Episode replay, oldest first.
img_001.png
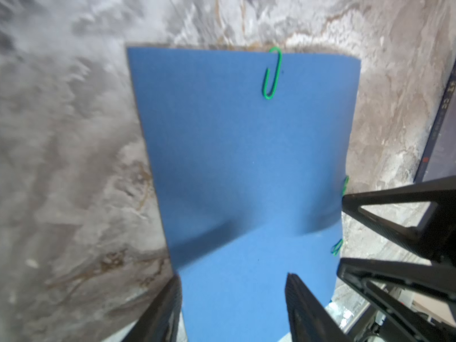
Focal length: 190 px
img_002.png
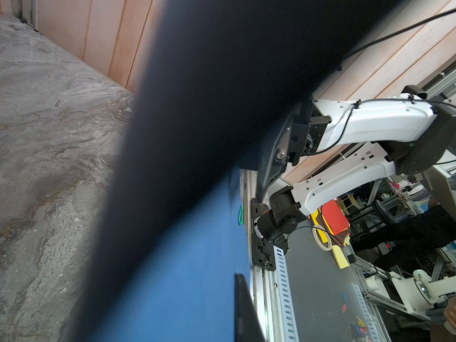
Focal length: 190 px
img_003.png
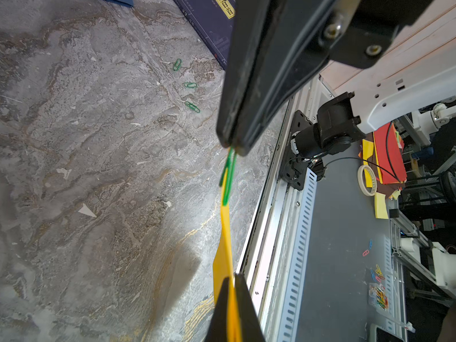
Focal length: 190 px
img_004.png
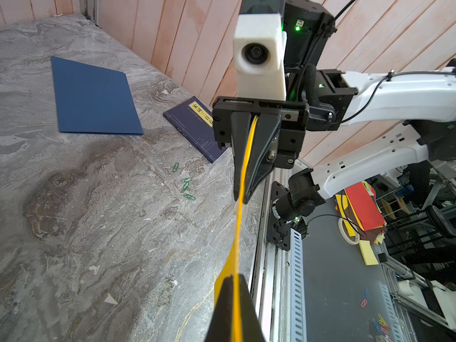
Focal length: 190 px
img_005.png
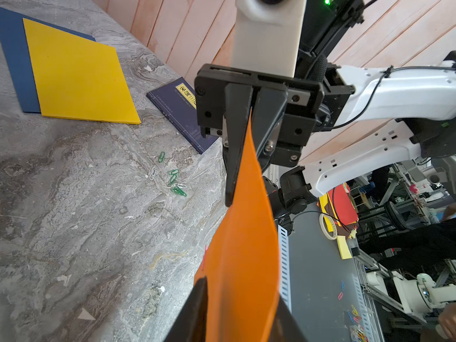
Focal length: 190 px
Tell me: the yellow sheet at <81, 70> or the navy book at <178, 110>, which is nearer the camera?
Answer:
the yellow sheet
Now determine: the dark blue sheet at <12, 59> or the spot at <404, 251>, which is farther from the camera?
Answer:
the spot at <404, 251>
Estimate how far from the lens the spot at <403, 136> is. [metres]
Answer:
0.335 m
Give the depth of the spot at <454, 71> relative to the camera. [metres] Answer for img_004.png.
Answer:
0.286 m
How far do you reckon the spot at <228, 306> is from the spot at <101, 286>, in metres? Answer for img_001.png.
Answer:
0.072 m
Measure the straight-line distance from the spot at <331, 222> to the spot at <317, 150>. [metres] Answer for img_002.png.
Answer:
0.614 m
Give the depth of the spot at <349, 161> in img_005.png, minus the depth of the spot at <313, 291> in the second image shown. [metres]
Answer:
-0.125 m
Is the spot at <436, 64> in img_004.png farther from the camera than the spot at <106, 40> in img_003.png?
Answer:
yes
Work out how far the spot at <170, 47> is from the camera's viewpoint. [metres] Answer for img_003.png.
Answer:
0.342 m
